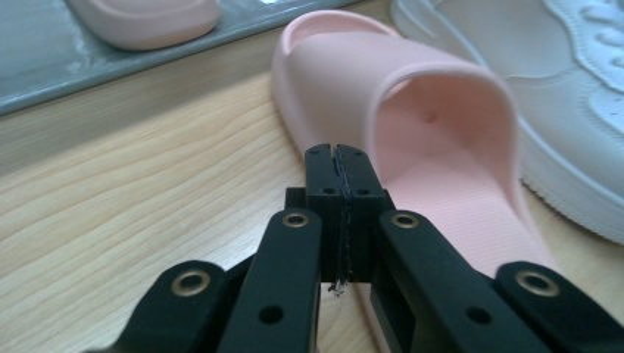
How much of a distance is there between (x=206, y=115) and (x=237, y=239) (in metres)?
0.089

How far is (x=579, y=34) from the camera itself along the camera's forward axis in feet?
0.564

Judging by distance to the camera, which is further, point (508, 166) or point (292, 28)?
point (292, 28)

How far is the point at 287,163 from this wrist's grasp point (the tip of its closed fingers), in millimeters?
87

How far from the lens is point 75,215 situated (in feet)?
0.532

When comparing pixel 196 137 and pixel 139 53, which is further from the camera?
pixel 139 53

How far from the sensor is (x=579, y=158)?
17.4 centimetres

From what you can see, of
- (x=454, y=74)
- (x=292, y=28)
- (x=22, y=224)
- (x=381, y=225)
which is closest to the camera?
(x=381, y=225)

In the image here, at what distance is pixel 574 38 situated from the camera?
173 mm

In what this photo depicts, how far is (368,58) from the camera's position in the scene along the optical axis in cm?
14.1

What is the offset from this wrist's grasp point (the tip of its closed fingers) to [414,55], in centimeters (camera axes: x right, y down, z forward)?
(3.4, -5.9, 2.1)

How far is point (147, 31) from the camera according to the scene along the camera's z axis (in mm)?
206

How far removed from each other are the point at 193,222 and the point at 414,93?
0.157m

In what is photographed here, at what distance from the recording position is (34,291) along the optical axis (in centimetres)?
14.1

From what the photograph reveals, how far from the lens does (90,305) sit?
141 millimetres

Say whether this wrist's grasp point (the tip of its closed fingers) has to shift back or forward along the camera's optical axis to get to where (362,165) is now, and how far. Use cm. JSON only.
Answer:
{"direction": "back", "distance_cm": 1.7}

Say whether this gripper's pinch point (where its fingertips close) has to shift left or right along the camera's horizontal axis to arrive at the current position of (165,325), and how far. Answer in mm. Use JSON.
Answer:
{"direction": "left", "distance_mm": 32}

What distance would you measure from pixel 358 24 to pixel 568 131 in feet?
0.468

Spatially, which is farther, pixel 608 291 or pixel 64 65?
pixel 64 65

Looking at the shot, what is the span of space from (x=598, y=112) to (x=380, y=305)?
0.577 ft

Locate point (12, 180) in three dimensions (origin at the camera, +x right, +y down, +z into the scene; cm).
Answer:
(-15.8, 0.2, 16.8)

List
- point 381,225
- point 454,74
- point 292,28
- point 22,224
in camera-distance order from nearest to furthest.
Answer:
point 381,225 < point 454,74 < point 22,224 < point 292,28

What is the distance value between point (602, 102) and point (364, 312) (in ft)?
0.543

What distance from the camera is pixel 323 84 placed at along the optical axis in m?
0.157

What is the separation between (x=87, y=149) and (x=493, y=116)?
22.1cm

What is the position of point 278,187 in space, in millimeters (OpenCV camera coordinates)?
(-19, 6, 185)

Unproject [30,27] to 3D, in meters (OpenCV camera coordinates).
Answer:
(-0.203, -0.108, 0.229)
